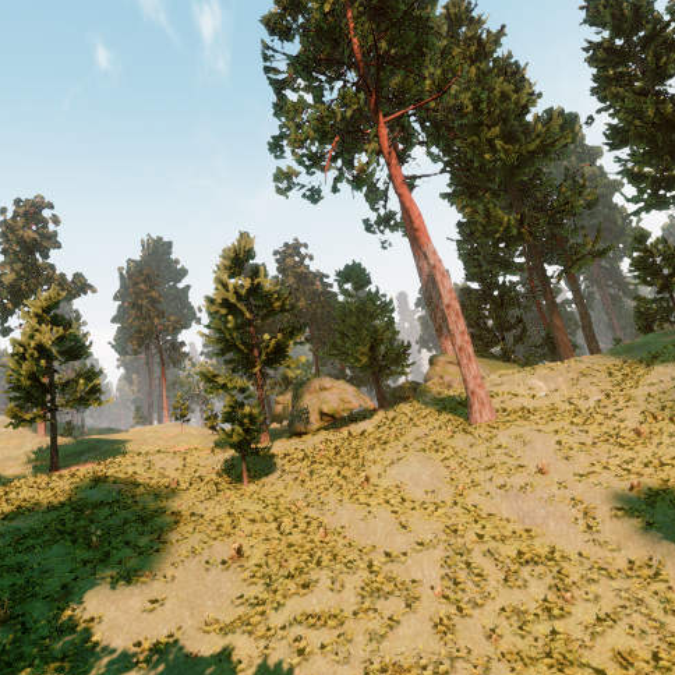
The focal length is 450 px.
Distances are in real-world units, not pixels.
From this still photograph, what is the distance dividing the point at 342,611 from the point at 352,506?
564 cm

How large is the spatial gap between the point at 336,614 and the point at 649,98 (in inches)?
1954

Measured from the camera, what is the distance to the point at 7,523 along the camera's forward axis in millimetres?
22702

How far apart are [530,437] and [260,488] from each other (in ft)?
49.5

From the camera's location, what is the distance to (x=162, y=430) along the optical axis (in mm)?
64017

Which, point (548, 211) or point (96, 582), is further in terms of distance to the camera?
point (548, 211)

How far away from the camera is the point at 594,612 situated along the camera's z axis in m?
15.8

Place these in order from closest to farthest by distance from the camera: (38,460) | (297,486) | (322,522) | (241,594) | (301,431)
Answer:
(241,594), (322,522), (297,486), (301,431), (38,460)

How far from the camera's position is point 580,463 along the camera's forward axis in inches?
904

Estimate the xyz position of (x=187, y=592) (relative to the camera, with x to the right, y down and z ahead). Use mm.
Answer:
(-5707, 9529, 17565)

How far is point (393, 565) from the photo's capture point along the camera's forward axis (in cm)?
1832

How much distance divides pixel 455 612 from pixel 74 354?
32563 millimetres

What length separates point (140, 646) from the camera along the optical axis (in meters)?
15.3

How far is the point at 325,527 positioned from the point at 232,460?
473 inches

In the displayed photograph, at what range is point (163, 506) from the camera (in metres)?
23.2

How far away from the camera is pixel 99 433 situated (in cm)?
7107

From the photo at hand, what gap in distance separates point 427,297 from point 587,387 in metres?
19.4

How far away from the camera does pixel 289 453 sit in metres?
30.4

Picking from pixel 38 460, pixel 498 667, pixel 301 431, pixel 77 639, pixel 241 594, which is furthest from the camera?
pixel 38 460

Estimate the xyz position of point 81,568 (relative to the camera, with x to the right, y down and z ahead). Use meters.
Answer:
(-10.34, 9.20, 18.47)

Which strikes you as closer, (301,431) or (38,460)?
(301,431)

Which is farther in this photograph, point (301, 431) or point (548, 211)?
point (548, 211)

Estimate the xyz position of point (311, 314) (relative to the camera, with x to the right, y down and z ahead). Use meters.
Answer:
(-4.25, -3.90, 71.07)
